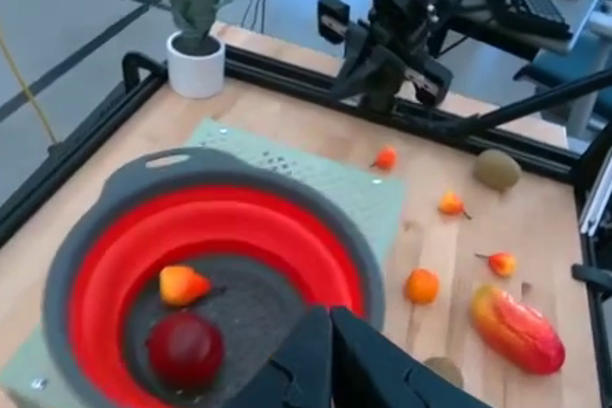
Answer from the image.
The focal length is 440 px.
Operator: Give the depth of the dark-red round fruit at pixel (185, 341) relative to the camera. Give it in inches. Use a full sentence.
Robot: The estimated depth of the dark-red round fruit at pixel (185, 341) from the camera is 10.8 in.
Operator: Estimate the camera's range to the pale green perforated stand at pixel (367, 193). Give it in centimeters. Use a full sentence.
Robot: The pale green perforated stand at pixel (367, 193) sits 44.8 cm from the camera.
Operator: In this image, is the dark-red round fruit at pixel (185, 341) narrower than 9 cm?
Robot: yes
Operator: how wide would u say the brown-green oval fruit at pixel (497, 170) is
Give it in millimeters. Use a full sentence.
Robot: In reality, the brown-green oval fruit at pixel (497, 170) is 70 mm wide.
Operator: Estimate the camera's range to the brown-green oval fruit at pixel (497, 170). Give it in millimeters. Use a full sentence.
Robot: The range from the camera to the brown-green oval fruit at pixel (497, 170) is 698 mm.
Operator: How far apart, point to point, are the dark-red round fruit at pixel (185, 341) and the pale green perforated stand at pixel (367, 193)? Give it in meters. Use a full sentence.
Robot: As the crow flies, the dark-red round fruit at pixel (185, 341) to the pale green perforated stand at pixel (367, 193) is 0.252 m.
